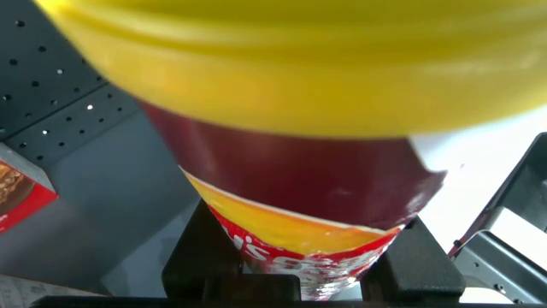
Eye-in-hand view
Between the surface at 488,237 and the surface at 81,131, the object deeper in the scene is the surface at 488,237.
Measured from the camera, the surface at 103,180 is 30.9 centimeters away.
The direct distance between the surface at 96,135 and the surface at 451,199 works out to 50.8 centimeters.
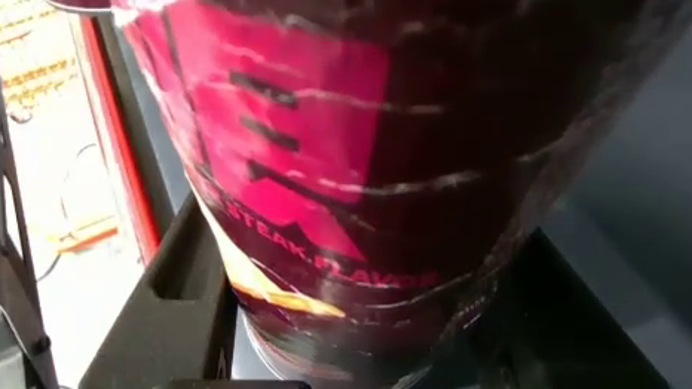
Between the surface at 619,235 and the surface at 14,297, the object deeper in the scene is the surface at 14,297.
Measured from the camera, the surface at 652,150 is 20.4 centimeters away.
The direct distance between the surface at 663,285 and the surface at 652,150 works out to 5.9 centimeters.
